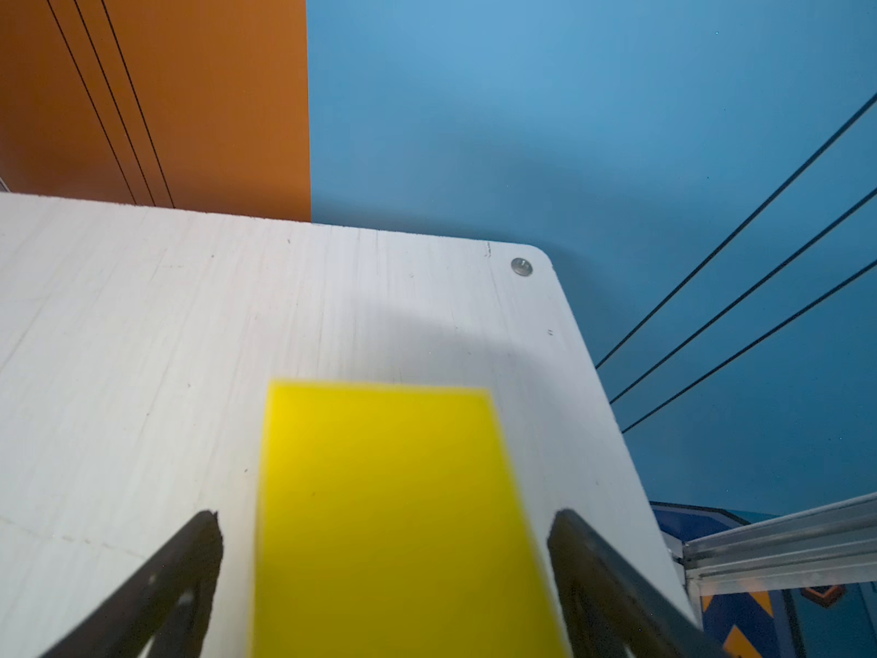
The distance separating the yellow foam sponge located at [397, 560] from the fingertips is 1.0 cm.
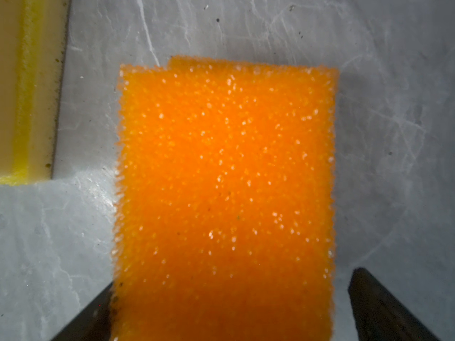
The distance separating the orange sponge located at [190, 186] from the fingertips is 4.7 cm.
